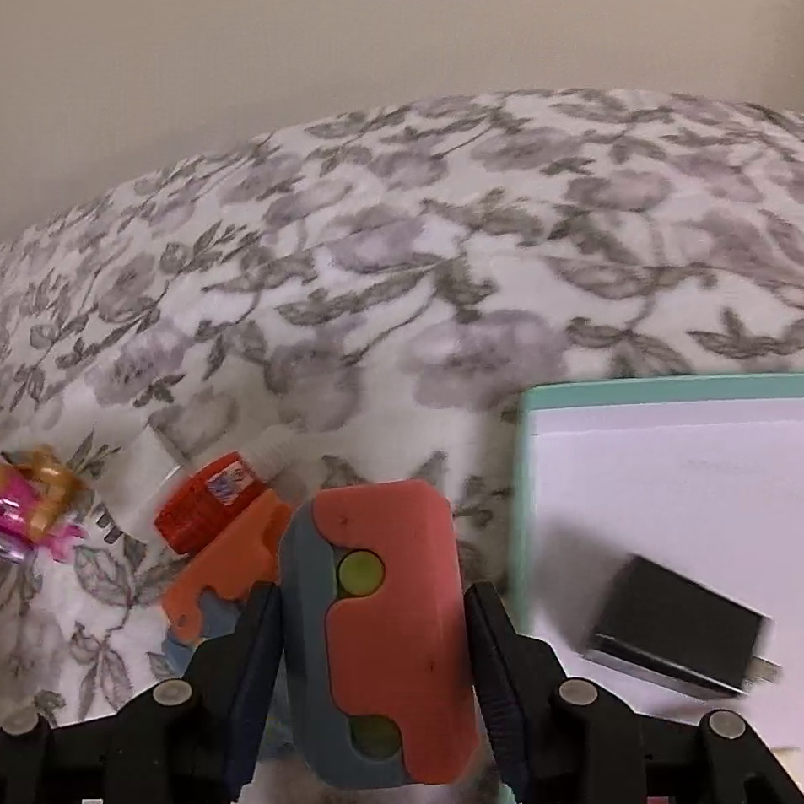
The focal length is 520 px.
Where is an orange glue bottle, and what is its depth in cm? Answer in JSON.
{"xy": [215, 495], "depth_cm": 21.4}
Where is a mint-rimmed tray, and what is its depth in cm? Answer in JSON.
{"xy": [519, 525], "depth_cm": 15.9}
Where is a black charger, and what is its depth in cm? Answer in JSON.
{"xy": [675, 630], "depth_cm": 11.8}
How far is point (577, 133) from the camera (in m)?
0.282
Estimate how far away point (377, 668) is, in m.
0.099
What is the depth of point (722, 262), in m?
0.205
